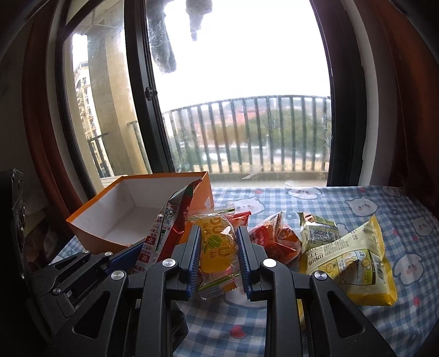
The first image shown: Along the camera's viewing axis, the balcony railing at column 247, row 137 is 24.9 in out.
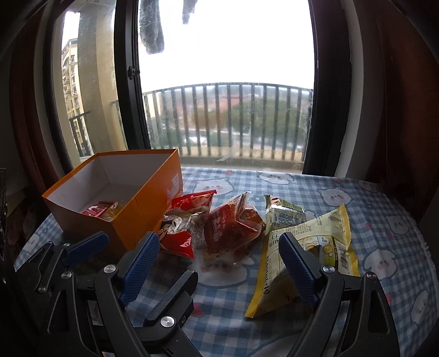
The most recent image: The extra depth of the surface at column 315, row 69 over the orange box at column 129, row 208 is 8.0 in.
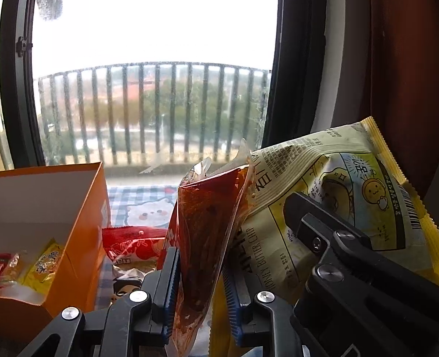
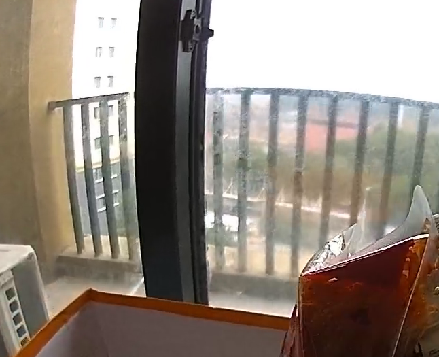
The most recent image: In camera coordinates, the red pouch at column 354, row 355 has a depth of 3.5 in.
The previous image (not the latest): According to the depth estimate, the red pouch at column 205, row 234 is 3.8 in from the camera.
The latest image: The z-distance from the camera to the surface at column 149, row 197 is 23.4 in.
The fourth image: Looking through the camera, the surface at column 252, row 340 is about 11.6 in away.
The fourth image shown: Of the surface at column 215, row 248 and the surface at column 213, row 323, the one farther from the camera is the surface at column 215, row 248.
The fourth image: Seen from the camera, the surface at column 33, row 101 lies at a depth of 33.6 in.
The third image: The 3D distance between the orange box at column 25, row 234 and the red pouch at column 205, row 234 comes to 14.6 in.
